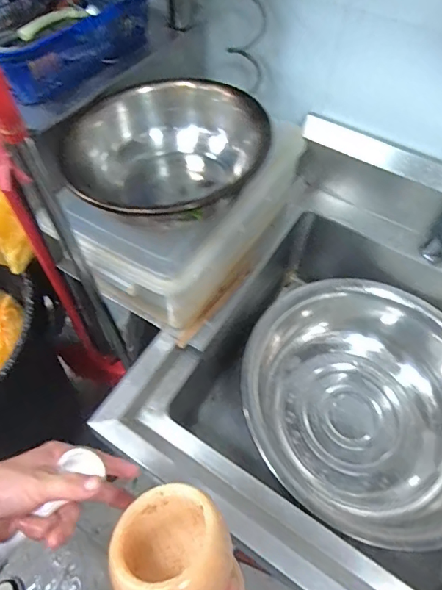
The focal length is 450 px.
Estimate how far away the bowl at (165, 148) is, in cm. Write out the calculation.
Edges: (59, 146), (270, 146)
Physical span ≈ 32.6 cm
Span in pixels = 270 - 59 = 211 px
Distance = focal length × physical span / span in pixels = 450 × 32.6 / 211 = 69.5 cm
